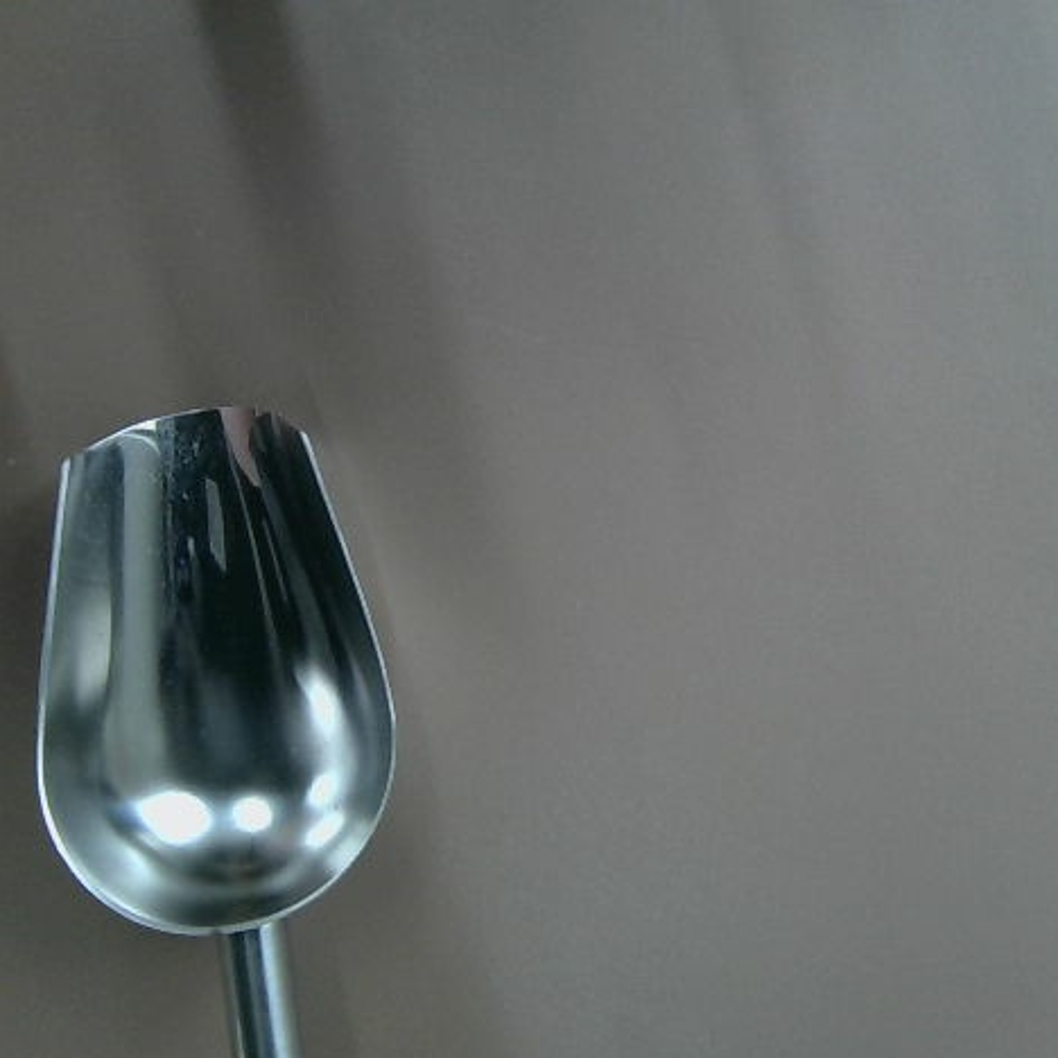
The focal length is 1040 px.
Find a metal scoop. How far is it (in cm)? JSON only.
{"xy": [218, 706], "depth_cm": 30.8}
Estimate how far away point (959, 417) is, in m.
0.340
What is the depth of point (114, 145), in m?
0.317
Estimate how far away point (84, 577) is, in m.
0.300
